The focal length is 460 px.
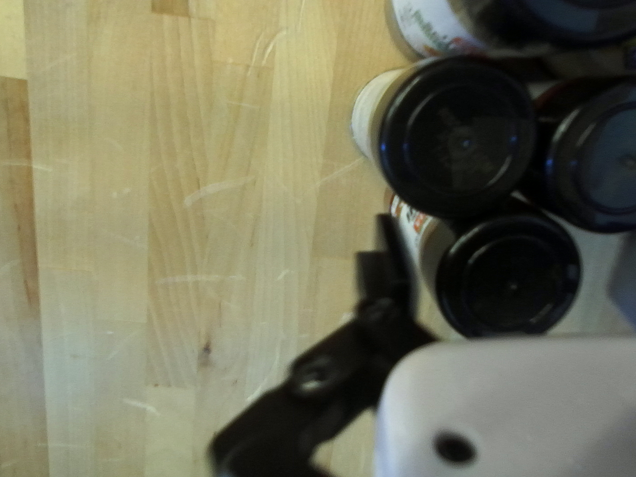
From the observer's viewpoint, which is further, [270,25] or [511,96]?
[270,25]

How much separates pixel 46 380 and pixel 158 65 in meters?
0.188

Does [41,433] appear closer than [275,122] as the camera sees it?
No

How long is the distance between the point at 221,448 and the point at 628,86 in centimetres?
13.3

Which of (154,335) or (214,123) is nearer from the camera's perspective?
(214,123)

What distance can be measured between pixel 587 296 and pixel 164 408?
25.2 cm

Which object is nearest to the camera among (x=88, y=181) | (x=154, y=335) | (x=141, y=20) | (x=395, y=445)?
(x=395, y=445)

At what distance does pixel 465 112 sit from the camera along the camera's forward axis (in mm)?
123

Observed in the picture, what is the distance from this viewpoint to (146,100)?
0.729 feet

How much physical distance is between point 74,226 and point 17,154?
0.043m

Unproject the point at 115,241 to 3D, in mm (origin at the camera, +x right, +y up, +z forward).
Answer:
(-105, -2, 244)

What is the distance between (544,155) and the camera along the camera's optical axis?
129 mm

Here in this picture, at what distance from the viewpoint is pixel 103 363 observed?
0.872 feet

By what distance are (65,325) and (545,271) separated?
0.793 feet

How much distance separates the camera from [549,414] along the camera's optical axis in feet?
0.242

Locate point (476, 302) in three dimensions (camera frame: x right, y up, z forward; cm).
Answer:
(4.8, -1.9, 14.0)

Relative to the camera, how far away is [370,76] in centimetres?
22.2

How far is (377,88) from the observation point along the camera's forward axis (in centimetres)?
17.7

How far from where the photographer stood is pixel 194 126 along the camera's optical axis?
0.227 m

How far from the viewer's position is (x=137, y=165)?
0.232 metres

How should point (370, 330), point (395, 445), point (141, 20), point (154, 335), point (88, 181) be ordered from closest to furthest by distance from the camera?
point (395, 445), point (370, 330), point (141, 20), point (88, 181), point (154, 335)

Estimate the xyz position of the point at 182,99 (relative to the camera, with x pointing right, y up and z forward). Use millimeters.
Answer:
(-65, 67, 222)

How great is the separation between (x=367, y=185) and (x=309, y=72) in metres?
0.063
